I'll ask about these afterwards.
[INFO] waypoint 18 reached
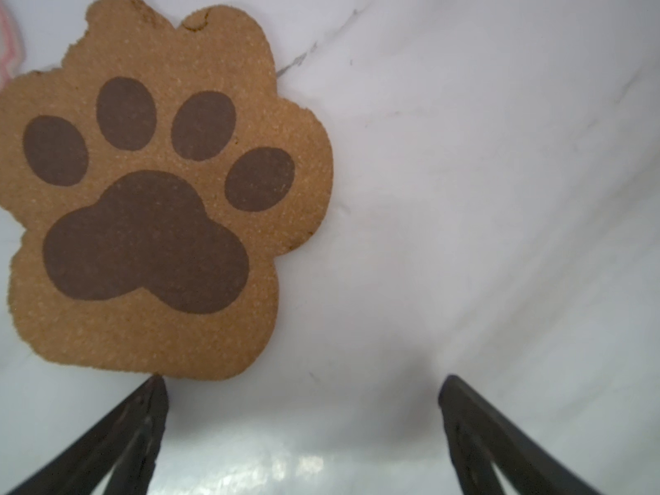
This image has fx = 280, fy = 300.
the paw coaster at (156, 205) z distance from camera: 3.5 inches
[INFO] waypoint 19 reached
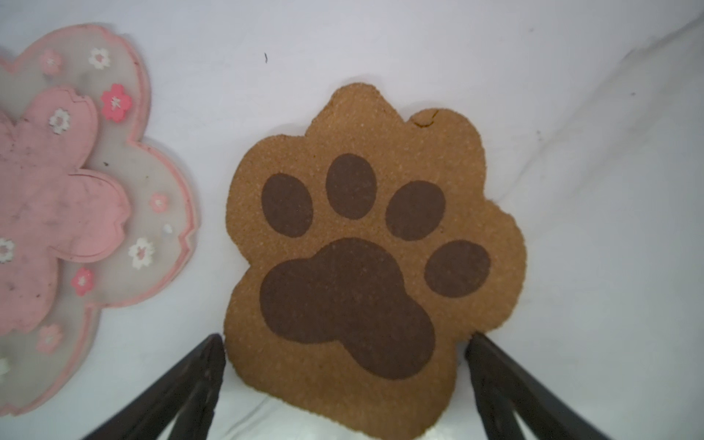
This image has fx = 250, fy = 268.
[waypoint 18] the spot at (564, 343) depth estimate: 4.5 inches
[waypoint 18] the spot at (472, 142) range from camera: 4.3 inches
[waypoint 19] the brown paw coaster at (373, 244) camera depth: 3.8 inches
